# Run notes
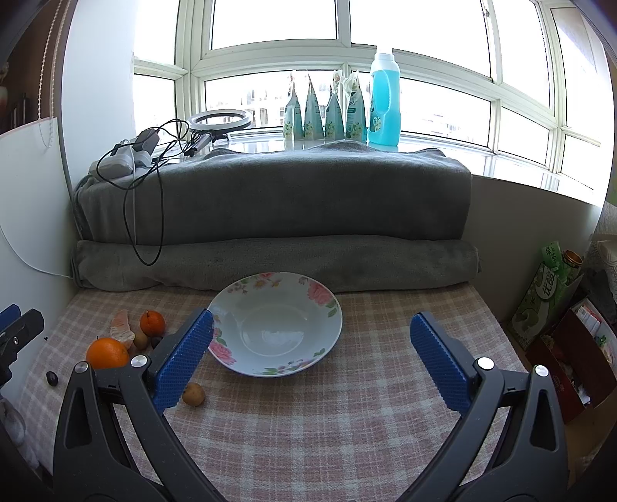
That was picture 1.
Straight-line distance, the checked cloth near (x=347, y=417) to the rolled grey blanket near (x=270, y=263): 9.7 inches.
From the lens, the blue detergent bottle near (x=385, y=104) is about 21.4 inches away.
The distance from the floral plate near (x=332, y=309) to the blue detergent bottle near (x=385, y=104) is 21.6 inches.
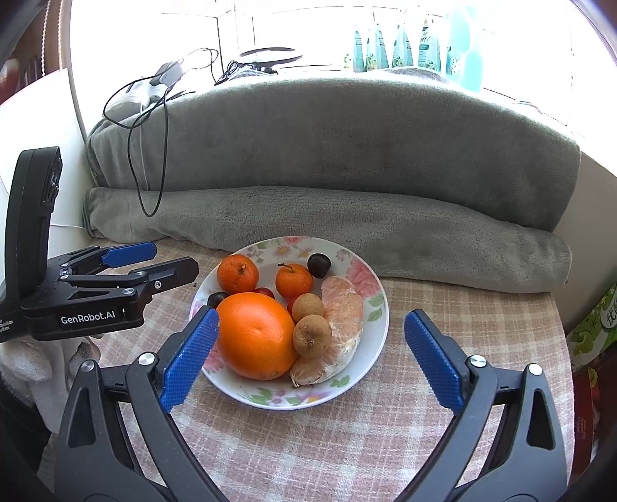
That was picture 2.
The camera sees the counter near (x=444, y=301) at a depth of 8.8 inches.
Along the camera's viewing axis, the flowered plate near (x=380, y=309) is 7.6 inches out.
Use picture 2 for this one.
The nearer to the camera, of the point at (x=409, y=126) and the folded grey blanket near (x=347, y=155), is the point at (x=409, y=126).
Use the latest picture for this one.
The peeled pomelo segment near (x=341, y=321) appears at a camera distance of 6.8 inches.
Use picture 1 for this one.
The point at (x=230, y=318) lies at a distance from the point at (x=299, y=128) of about 22.8 inches.
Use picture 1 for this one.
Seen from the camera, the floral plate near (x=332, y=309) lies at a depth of 12.0 inches.
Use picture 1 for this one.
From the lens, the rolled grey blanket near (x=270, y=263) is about 14.3 inches away.
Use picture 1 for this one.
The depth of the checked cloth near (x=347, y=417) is 7.8 inches.
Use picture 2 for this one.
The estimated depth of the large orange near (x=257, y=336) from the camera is 5.8 inches.
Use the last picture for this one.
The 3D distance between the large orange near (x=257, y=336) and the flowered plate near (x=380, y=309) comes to 4.2 inches.
